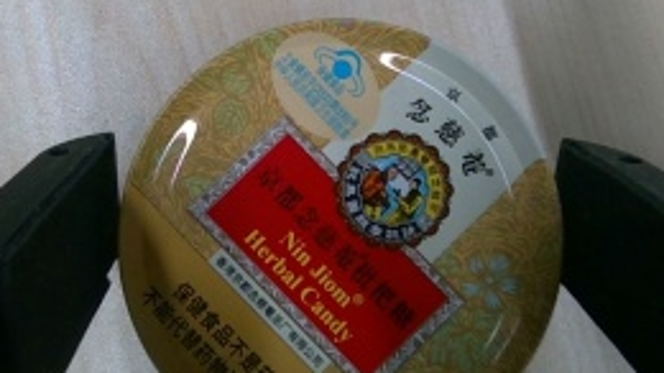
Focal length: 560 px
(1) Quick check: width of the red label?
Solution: approx. 14 millimeters
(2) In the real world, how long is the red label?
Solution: approx. 36 millimeters
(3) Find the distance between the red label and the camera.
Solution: approx. 86 millimeters
